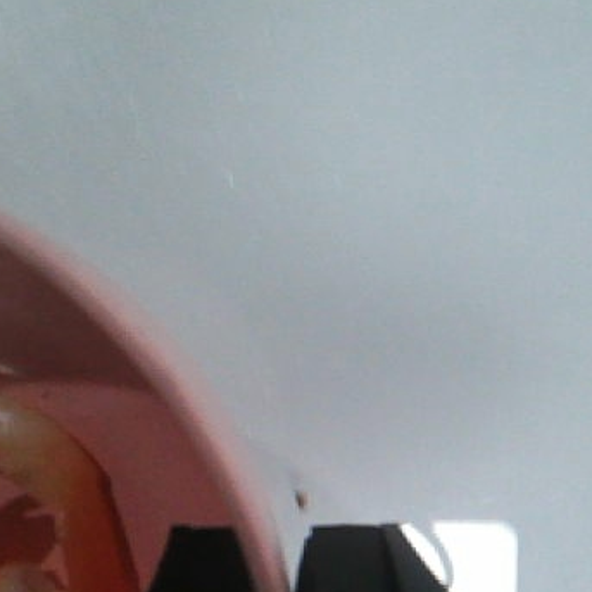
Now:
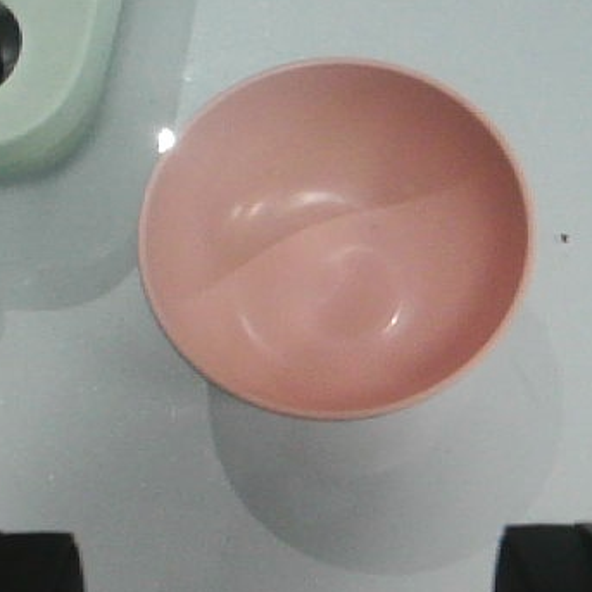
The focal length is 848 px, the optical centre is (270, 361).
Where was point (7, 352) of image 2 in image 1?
out of view
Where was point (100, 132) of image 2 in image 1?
out of view
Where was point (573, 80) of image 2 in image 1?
[310, 174]
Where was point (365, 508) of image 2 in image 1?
out of view
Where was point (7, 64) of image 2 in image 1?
out of view
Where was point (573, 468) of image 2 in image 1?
out of view
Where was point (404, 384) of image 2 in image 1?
out of view
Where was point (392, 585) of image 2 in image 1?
out of view
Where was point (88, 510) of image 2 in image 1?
out of view
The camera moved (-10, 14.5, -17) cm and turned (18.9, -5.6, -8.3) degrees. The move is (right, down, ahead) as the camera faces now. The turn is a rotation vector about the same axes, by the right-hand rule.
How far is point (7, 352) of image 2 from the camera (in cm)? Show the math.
In image 1: out of view, so can't triangulate
Depth ≈ 35.0 cm
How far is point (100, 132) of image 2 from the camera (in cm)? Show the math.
In image 1: out of view, so can't triangulate
Depth ≈ 37.5 cm
